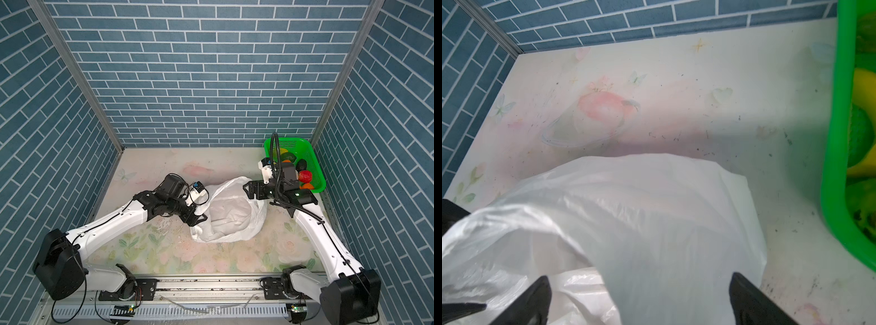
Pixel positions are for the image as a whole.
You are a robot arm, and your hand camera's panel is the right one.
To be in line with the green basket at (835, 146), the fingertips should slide 20 cm to the right.
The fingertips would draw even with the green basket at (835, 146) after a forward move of 11 cm.
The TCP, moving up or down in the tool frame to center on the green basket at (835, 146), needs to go 3 cm up.
